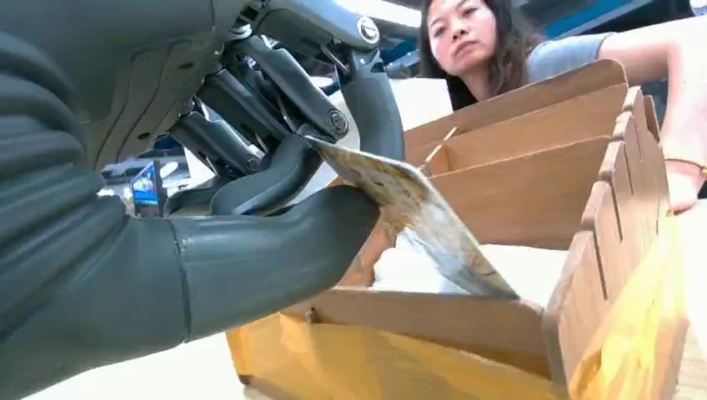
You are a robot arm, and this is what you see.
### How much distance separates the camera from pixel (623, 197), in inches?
4.8 inches

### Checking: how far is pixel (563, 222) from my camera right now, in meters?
0.151 meters

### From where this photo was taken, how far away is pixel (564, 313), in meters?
0.077 meters

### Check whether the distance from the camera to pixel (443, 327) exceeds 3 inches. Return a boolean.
True

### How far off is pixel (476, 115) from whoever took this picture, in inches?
8.9 inches

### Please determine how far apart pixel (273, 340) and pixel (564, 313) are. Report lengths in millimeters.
148 millimeters

